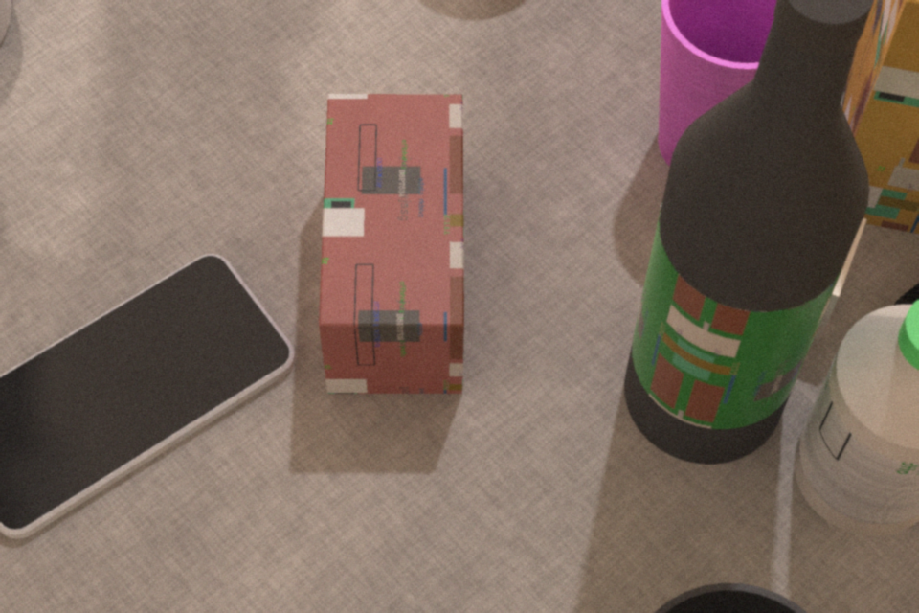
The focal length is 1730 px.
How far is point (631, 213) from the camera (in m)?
0.868
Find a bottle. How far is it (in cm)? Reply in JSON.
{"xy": [750, 243], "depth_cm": 63.6}
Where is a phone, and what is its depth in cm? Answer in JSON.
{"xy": [130, 389], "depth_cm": 81.0}
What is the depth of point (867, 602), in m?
0.773
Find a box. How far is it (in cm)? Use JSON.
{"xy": [392, 244], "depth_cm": 77.6}
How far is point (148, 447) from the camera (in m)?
0.796
